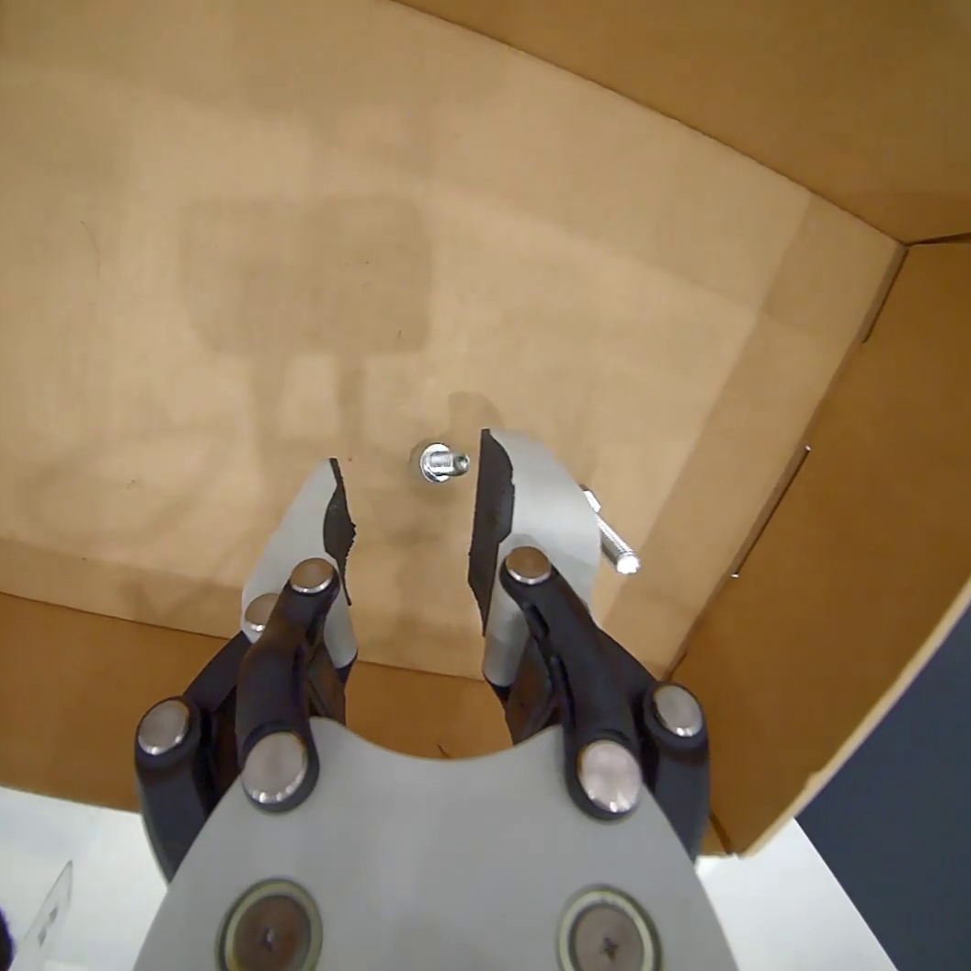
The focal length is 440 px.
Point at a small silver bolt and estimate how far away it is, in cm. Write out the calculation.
Position in the image: (439, 463)
Edge pixels: (420, 468), (463, 453)
Size in pixels = √((463 − 420)² + (468 − 453)²) = 46 px
Real size ≈ 1.5 cm
Depth = focal length × real size ÷ size in pixels = 440 × 1.5 ÷ 46 = 14.3 cm
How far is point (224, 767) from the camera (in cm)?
6.5
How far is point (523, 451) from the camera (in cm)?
10.8
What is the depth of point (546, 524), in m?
0.09
